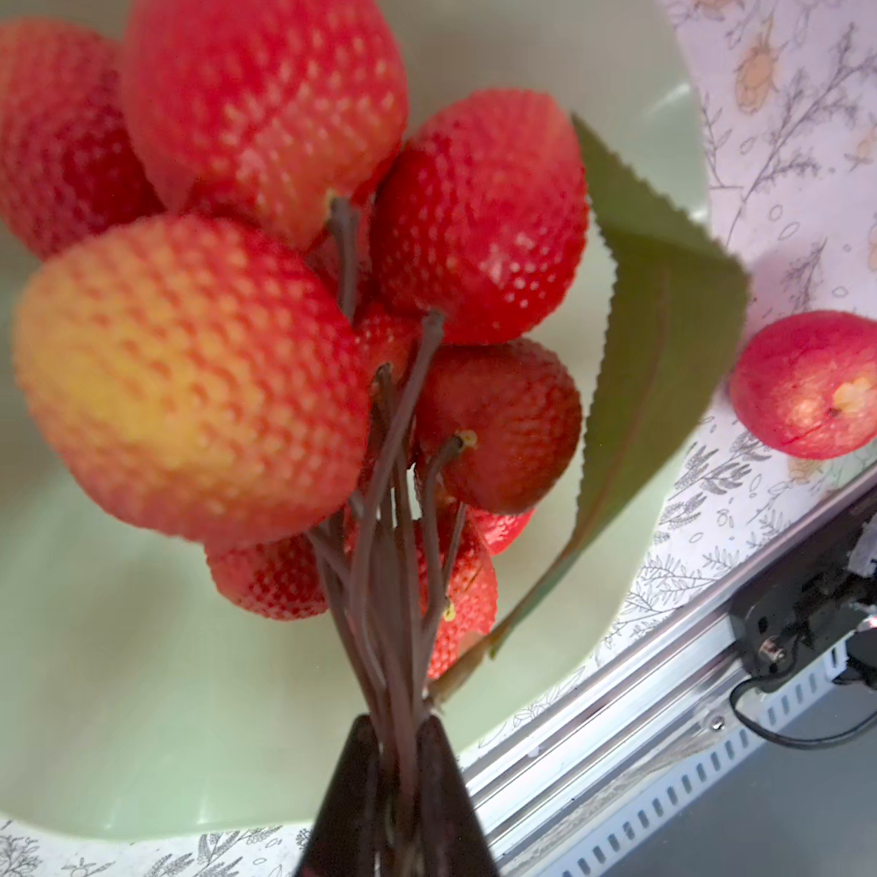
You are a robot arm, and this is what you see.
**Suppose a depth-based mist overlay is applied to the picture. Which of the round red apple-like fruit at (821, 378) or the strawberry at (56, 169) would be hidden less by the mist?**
The strawberry.

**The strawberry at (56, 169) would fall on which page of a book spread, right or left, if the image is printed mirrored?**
Right.

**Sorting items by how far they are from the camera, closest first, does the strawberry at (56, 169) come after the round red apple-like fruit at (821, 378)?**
No.

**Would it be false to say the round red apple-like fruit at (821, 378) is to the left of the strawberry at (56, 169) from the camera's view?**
Yes.

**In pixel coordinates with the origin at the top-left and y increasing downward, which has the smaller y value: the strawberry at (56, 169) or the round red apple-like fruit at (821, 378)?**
The strawberry.

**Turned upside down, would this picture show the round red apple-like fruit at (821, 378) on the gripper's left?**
Yes.

